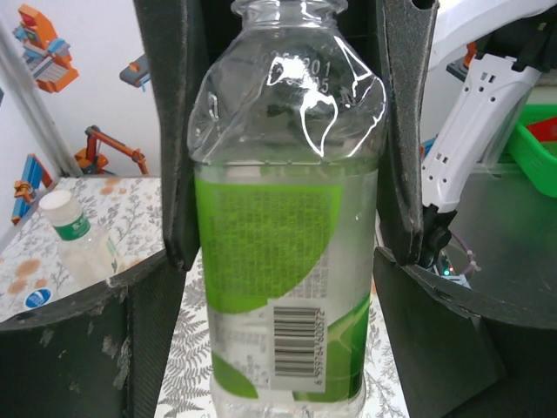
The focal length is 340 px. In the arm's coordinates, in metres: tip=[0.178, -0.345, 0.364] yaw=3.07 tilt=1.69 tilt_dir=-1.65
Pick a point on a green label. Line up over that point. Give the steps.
Green label: at (72, 231)
Where the gripper would land: (278, 252)
Error right in the picture ≈ -0.284 m
Error up in the picture ≈ 0.203 m
Picture right, in the arm's axes = (cos(yaw), sin(yaw)) = (cos(3.07), sin(3.07)) = (-0.997, 0.072)
Picture up, in the arm's axes = (-sin(yaw), cos(yaw)) = (-0.072, -0.997)
Move = error right × picture right + error up × picture up = -0.284 × (-0.997, 0.072) + 0.203 × (-0.072, -0.997) = (0.269, -0.223) m
New position = tip + move = (0.178, -0.345) + (0.269, -0.223) = (0.447, -0.568) m
Distance to move = √(0.269² + (-0.223)²) = 0.349 m
Lined up to begin with (within 0.02 m)? 0.349 ≥ 0.02, so no
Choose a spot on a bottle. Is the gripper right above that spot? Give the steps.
Bottle: at (287, 132)
Where the gripper would land: (278, 252)
Error right in the picture ≈ 0.009 m
Error up in the picture ≈ -0.022 m, after correcting for the viewing angle (in raw pixels, the point is above the landing spot)
Picture right, in the arm's axes = (cos(yaw), sin(yaw)) = (cos(3.07), sin(3.07)) = (-0.997, 0.072)
Picture up, in the arm's axes = (-sin(yaw), cos(yaw)) = (-0.072, -0.997)
Move = error right × picture right + error up × picture up = 0.009 × (-0.997, 0.072) + (-0.022) × (-0.072, -0.997) = (-0.007, 0.023) m
New position = tip + move = (0.178, -0.345) + (-0.007, 0.023) = (0.171, -0.322) m
Distance to move = √((-0.007)² + 0.023²) = 0.024 m
Lined up (within 0.02 m)? 0.024 ≥ 0.02, so no
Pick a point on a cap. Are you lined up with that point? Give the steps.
Cap: at (61, 208)
Where the gripper would land: (278, 252)
Error right in the picture ≈ -0.283 m
Error up in the picture ≈ 0.207 m
Picture right, in the arm's axes = (cos(yaw), sin(yaw)) = (cos(3.07), sin(3.07)) = (-0.997, 0.072)
Picture up, in the arm's axes = (-sin(yaw), cos(yaw)) = (-0.072, -0.997)
Move = error right × picture right + error up × picture up = -0.283 × (-0.997, 0.072) + 0.207 × (-0.072, -0.997) = (0.267, -0.227) m
New position = tip + move = (0.178, -0.345) + (0.267, -0.227) = (0.445, -0.572) m
Distance to move = √(0.267² + (-0.227)²) = 0.350 m
Lined up (within 0.02 m)? 0.350 ≥ 0.02, so no
